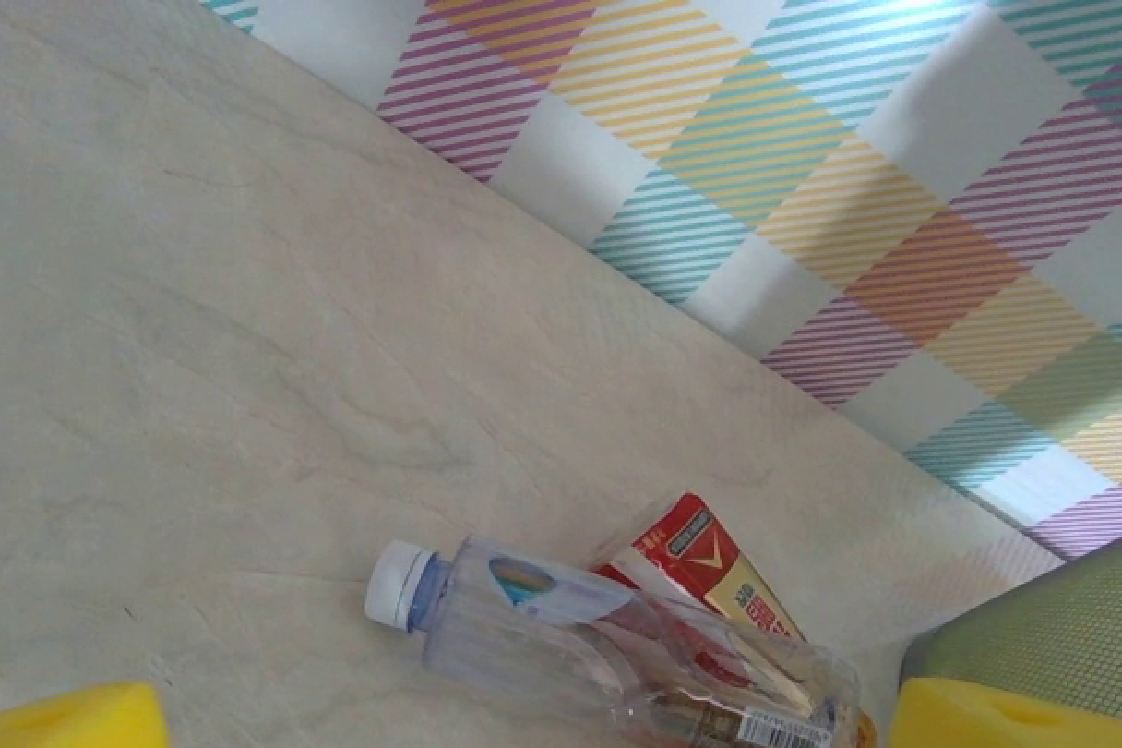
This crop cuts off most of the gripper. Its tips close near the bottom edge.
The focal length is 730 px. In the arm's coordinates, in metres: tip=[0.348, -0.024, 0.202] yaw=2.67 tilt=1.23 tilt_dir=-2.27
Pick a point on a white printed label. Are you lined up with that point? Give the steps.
White printed label: pixel (803, 739)
Going straight down, the gripper lands: below the image
Offset right in the image ~ 0.162 m
Offset up in the image ~ 0.049 m
Image right, in the arm's axes = (cos(yaw), sin(yaw)) = (cos(2.67), sin(2.67)) = (-0.891, 0.454)
Image up, in the arm's axes = (-sin(yaw), cos(yaw)) = (-0.454, -0.891)
Move = offset right * image right + offset up * image up = 0.162 * (-0.891, 0.454) + 0.049 * (-0.454, -0.891) = (-0.167, 0.030) m
New position = tip + move = (0.348, -0.024) + (-0.167, 0.030) = (0.181, 0.006) m
Distance to move = sqrt((-0.167)**2 + 0.030**2) = 0.170 m
Lined up (within 0.02 m)? 0.170 >= 0.02, so no
